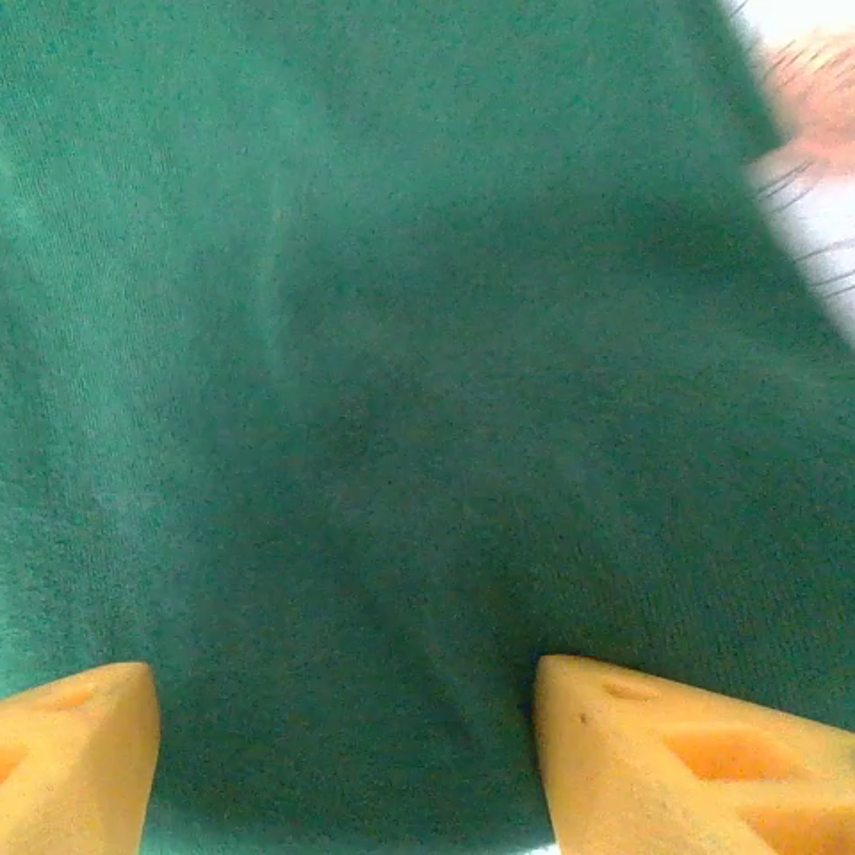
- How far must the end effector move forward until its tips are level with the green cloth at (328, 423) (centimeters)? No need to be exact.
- It's 3 centimeters.
